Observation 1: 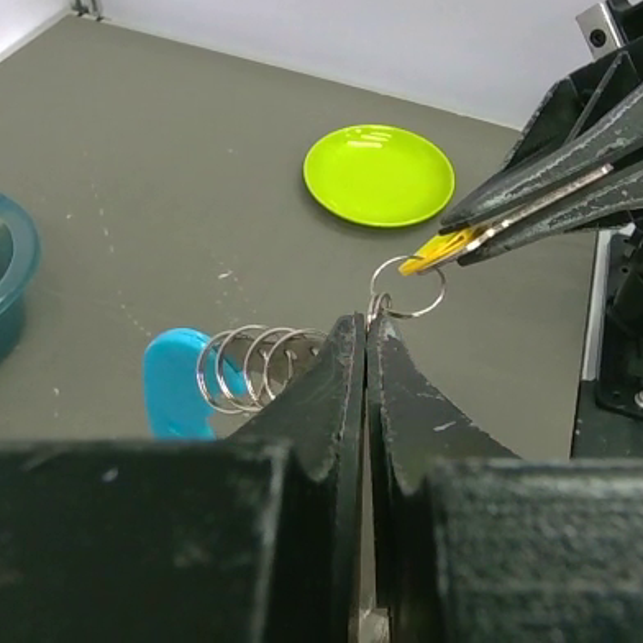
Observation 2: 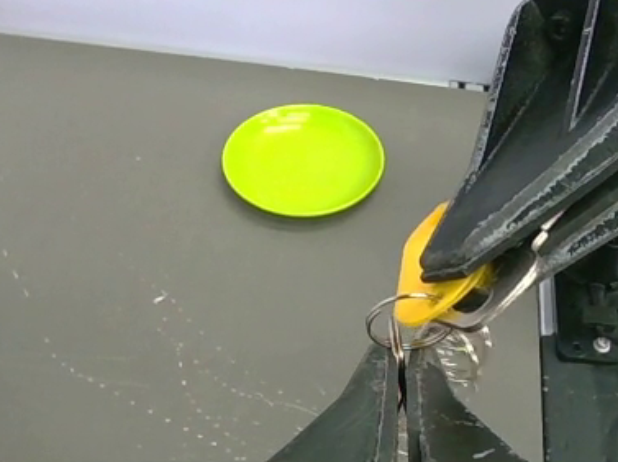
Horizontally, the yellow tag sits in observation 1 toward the right.
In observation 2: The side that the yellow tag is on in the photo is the right.
